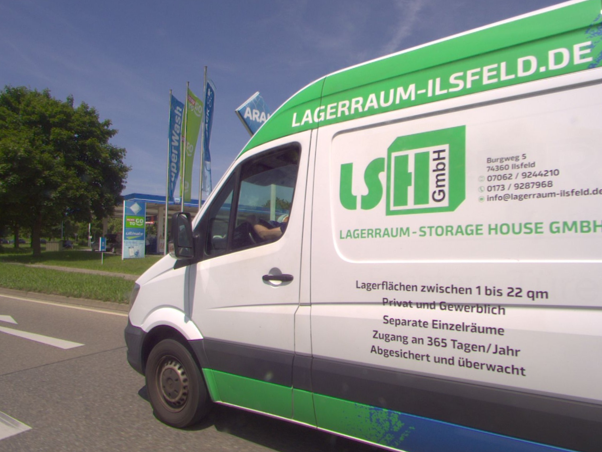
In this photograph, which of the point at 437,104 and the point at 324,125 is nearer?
the point at 437,104

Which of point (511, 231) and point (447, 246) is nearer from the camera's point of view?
point (511, 231)

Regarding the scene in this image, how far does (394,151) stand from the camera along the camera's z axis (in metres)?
2.21

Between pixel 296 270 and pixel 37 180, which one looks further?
pixel 37 180

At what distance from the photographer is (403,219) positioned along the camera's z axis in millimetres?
2112

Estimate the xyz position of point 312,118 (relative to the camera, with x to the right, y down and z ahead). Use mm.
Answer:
(80, -678, 2576)

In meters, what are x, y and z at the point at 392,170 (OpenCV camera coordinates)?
(0.52, -0.30, 2.19)

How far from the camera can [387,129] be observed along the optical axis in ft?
7.41

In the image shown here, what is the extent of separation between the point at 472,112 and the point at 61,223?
80.9m

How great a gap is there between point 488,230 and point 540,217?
0.77ft

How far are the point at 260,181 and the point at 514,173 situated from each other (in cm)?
164

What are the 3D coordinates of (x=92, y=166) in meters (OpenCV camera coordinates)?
(-14.71, -4.06, 28.84)

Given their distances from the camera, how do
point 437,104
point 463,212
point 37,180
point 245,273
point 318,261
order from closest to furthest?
point 463,212, point 437,104, point 318,261, point 245,273, point 37,180

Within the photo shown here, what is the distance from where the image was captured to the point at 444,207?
2.01 meters

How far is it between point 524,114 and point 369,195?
0.87 meters

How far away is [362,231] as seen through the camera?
2237 mm

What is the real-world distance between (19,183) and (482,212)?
29.2 m

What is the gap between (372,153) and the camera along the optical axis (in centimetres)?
229

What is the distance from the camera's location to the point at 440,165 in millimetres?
2060

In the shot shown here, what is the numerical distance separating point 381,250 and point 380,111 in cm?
79

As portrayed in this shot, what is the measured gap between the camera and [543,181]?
1.75 metres

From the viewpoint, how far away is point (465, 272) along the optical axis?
1877 millimetres

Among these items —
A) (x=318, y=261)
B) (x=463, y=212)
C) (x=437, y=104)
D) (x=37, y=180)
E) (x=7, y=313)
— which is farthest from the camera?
(x=37, y=180)
